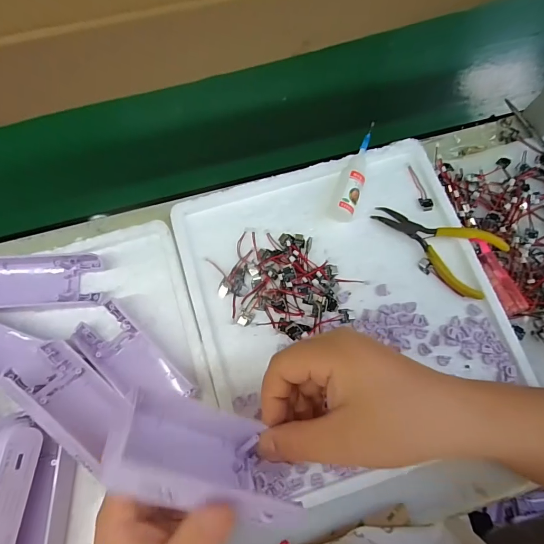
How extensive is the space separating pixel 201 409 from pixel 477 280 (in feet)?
0.861

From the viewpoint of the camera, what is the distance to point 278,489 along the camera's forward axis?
282 mm

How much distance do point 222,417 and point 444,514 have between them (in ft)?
0.728

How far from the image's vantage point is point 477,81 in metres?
0.434

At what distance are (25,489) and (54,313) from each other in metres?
0.134

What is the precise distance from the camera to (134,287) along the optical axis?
327 mm

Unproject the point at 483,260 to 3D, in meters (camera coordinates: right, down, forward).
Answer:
(0.193, -0.010, 0.334)

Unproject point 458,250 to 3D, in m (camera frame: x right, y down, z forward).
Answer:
(0.169, -0.019, 0.333)

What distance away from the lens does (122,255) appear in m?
0.338

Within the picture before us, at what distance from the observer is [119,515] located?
0.612ft

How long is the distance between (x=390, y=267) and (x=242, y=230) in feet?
0.460

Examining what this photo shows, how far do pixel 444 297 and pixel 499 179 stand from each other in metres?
0.147

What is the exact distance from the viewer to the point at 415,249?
1.098 ft

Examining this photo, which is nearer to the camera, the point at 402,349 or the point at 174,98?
the point at 402,349

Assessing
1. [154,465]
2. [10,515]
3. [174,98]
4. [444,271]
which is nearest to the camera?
[154,465]

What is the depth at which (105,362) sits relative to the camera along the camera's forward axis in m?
0.303

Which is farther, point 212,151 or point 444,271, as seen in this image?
point 212,151

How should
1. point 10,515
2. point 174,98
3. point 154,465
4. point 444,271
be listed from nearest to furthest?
1. point 154,465
2. point 10,515
3. point 444,271
4. point 174,98

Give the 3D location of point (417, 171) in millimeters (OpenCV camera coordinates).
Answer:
(142, -99, 358)

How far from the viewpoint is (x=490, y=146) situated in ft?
1.286

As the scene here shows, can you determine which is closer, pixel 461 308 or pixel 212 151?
pixel 461 308

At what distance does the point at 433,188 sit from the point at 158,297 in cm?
27.6

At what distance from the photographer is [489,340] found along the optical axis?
0.314 m
